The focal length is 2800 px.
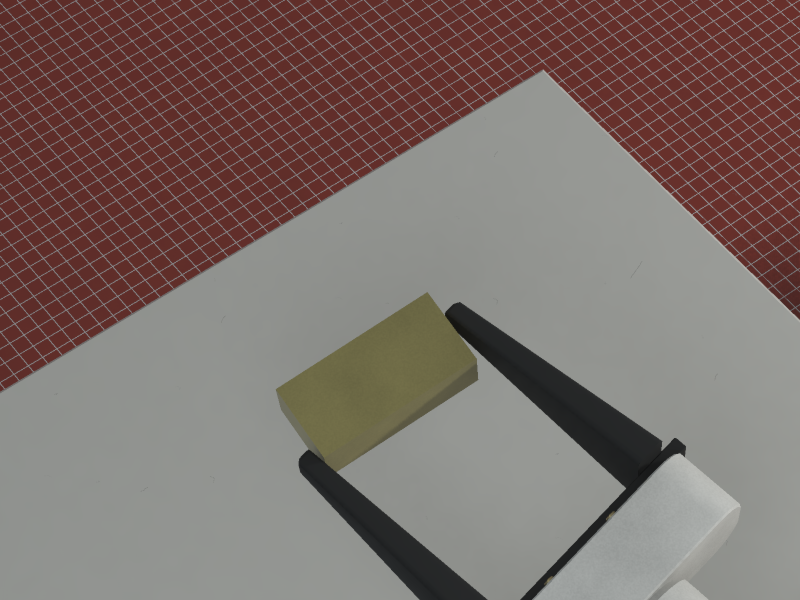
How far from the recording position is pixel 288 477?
4.041 feet

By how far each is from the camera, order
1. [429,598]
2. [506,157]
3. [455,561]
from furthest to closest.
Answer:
[506,157]
[455,561]
[429,598]

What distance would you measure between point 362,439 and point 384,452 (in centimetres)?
16.8

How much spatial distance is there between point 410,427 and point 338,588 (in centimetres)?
8.8

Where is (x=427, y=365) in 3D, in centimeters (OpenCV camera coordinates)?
(1.1, 2.5, 107.6)

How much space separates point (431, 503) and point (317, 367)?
167mm

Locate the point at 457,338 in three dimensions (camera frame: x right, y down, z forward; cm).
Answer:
(2.2, 1.5, 107.9)

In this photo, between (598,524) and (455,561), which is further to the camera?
(455,561)

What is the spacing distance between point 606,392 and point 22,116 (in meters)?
1.287

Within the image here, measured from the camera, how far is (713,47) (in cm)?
251.7

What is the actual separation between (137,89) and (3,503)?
4.223ft

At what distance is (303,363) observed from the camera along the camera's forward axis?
49.87 inches

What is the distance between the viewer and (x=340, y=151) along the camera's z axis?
2441mm

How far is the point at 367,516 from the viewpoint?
105.4cm

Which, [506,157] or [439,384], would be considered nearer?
[439,384]

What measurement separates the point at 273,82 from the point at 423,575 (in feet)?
4.859

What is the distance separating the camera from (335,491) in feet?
3.480

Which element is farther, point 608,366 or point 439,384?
point 608,366

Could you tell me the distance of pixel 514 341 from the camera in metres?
1.079

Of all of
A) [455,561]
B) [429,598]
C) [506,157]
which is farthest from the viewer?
[506,157]

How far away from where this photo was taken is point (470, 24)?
8.294ft

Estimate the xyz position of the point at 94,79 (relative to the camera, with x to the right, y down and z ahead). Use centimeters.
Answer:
(-27.1, -19.6, 248.4)

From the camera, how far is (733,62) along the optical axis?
8.225 ft
